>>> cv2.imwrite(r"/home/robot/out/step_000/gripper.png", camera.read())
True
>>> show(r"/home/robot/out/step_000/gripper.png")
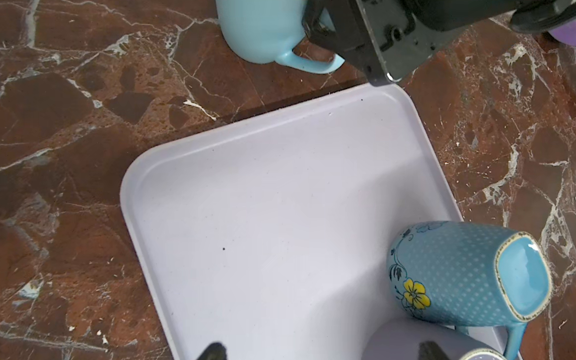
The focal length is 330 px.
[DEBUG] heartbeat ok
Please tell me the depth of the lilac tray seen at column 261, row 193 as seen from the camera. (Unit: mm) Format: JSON {"answer_mm": 276}
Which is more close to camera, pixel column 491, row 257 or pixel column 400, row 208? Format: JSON {"answer": "pixel column 491, row 257"}
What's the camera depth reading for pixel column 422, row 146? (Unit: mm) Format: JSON {"answer_mm": 329}
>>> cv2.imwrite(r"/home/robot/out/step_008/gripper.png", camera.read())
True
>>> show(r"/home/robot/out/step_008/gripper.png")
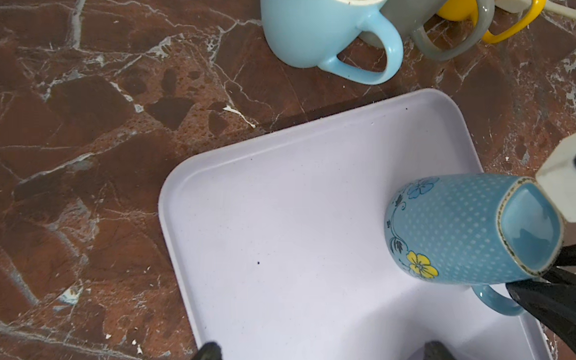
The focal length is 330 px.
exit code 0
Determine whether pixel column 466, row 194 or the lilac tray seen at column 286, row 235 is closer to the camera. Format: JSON {"answer": "pixel column 466, row 194"}
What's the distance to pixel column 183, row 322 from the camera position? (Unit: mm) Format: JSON {"answer_mm": 236}
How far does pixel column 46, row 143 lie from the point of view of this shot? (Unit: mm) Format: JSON {"answer_mm": 235}
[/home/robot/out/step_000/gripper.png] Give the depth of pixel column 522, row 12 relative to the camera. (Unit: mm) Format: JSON {"answer_mm": 120}
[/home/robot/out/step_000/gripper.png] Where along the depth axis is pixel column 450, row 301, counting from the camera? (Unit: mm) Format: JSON {"answer_mm": 232}
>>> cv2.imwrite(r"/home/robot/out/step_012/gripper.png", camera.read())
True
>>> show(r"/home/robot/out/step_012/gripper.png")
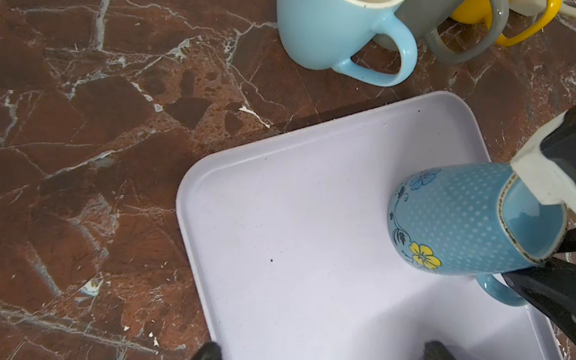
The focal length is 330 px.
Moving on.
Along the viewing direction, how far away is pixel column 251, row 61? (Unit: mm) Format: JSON {"answer_mm": 276}
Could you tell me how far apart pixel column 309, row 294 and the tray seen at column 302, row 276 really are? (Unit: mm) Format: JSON {"answer_mm": 13}
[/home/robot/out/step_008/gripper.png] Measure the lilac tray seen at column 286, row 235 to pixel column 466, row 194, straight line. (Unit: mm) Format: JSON {"answer_mm": 130}
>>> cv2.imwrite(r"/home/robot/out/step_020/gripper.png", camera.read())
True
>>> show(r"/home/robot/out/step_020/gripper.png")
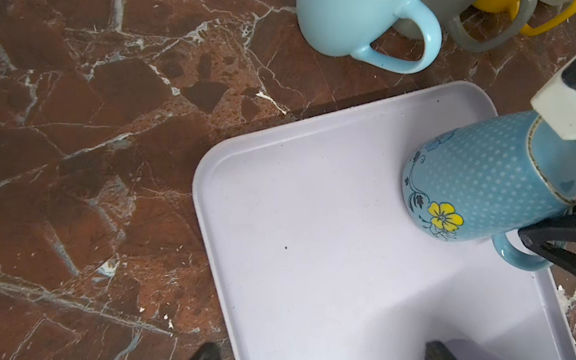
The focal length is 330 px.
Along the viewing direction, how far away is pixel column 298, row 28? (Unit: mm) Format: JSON {"answer_mm": 277}
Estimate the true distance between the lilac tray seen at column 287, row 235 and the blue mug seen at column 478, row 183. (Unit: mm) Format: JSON {"answer_mm": 136}
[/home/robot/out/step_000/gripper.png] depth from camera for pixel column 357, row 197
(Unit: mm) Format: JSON {"answer_mm": 300}
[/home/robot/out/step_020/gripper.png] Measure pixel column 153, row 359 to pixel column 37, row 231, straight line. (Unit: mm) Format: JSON {"answer_mm": 105}
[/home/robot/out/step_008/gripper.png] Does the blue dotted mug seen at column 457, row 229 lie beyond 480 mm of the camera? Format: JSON {"answer": false}
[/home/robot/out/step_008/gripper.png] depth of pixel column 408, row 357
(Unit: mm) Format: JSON {"answer_mm": 265}
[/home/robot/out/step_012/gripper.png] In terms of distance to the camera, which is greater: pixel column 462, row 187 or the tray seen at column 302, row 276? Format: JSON {"answer": "tray seen at column 302, row 276"}
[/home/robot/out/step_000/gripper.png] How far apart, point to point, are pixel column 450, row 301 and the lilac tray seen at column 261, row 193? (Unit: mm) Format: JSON {"answer_mm": 162}
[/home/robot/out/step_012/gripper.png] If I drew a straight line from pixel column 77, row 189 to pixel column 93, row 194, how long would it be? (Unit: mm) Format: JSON {"answer_mm": 10}
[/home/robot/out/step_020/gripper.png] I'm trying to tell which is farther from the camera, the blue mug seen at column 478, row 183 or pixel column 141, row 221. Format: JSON {"answer": "pixel column 141, row 221"}
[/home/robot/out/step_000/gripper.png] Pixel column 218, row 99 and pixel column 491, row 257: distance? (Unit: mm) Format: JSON {"answer_mm": 232}
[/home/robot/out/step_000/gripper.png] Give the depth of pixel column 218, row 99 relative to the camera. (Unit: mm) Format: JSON {"answer_mm": 284}
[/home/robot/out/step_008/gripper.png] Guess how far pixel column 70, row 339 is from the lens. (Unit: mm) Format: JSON {"answer_mm": 222}
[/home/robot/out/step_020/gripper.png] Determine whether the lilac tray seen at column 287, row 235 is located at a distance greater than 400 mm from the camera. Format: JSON {"answer": false}
